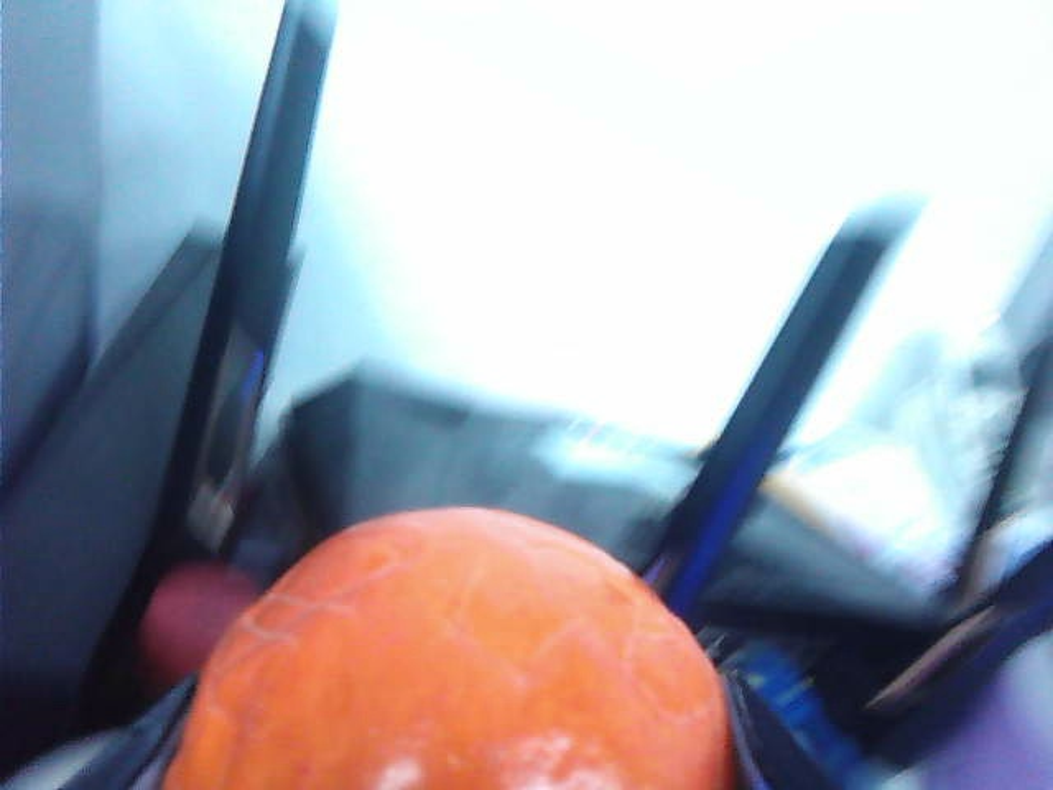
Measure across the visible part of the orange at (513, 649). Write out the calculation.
True size ≈ 6.0 cm
Endpoints: (214, 649), (701, 649)
Size in the image = 701 - 214 = 487 px
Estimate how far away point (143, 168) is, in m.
0.403
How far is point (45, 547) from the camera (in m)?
0.215
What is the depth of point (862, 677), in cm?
30.4
